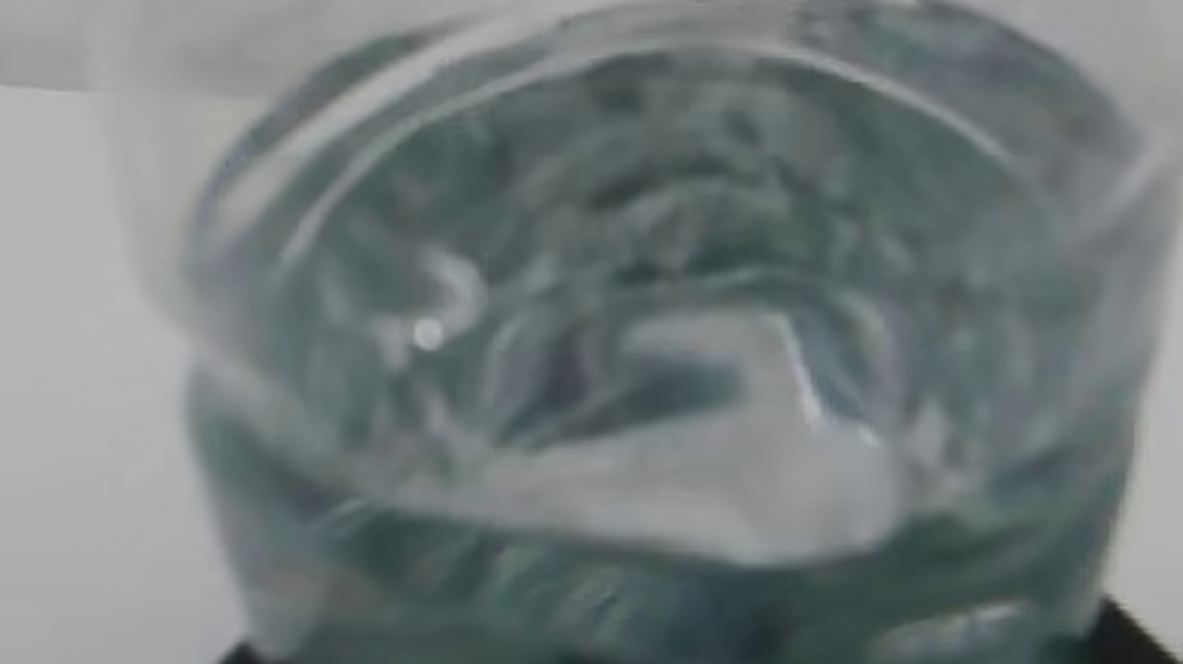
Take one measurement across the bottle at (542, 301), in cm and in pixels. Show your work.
True size ≈ 17.3 cm
Endpoints: (166, 301), (1160, 301)
Apparent size = 1160 - 166 = 994 px
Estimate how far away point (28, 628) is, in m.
0.194
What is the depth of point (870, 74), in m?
0.322
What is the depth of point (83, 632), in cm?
19.3
